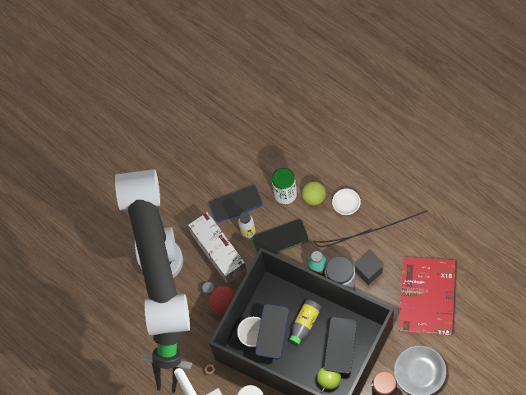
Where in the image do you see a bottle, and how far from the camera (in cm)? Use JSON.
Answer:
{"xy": [246, 225], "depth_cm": 390.8}

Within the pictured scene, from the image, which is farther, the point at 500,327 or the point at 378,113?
the point at 378,113

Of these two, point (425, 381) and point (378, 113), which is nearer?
point (425, 381)

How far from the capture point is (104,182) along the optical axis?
4086 millimetres

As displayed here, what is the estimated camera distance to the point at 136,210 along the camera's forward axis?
140.14 inches

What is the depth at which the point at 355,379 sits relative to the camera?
363.7 centimetres

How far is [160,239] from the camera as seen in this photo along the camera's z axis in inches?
140.27

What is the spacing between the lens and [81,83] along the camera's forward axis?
421.5 cm

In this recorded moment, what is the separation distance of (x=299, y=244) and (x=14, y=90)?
1.005 m

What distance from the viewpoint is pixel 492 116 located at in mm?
4080

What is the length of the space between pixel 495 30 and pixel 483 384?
42.94 inches

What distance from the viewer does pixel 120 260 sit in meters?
3.990

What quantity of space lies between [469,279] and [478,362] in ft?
0.787

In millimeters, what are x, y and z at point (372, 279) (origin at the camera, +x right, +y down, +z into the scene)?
(307, 229, 3897)

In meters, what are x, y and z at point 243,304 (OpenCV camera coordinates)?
(-0.054, 0.297, 3.860)

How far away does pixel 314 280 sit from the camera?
12.443ft

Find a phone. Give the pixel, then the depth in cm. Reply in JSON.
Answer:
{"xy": [340, 345], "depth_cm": 377.3}

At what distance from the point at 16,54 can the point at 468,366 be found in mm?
1659
